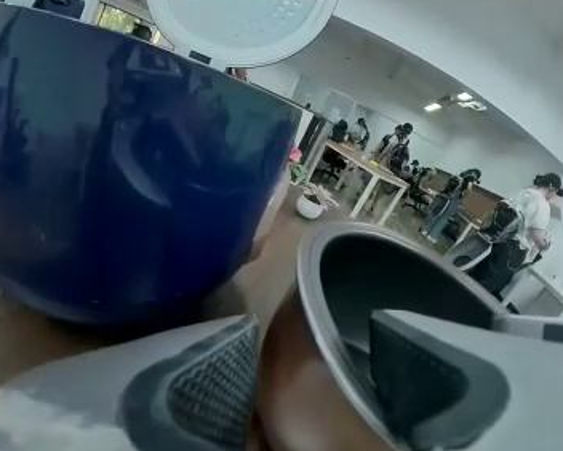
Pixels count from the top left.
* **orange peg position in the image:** no orange peg in this image
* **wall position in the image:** (463, 24)
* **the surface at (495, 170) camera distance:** 3.47 meters
